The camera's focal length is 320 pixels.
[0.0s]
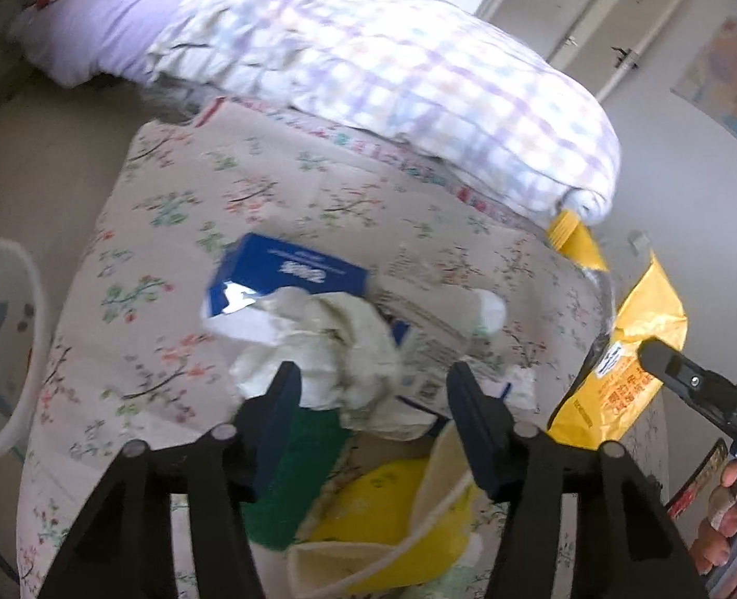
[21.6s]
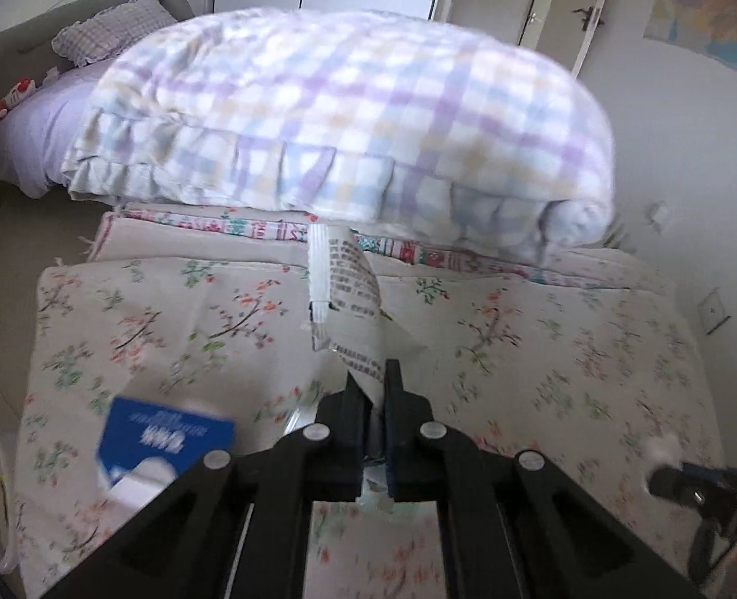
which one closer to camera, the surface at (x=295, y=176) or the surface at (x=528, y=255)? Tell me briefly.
The surface at (x=295, y=176), it seems.
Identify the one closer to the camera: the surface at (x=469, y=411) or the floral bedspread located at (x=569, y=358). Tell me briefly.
Pretty sure it's the surface at (x=469, y=411).
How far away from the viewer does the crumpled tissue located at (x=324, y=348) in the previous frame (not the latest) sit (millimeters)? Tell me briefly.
154 millimetres.
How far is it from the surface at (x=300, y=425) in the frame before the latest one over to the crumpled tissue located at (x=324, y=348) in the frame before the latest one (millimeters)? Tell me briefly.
Looks like 44 millimetres.
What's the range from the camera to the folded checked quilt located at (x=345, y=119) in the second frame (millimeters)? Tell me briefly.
Depth: 223 millimetres.
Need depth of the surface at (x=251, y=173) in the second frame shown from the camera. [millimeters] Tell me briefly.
About 245 millimetres.
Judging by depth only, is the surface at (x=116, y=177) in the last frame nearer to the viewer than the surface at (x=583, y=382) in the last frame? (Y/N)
N
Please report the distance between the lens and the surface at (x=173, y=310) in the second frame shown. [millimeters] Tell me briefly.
That's 217 millimetres.
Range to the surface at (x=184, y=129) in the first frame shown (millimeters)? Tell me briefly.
236 millimetres.
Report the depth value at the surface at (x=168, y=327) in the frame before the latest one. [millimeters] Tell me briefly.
176 millimetres.
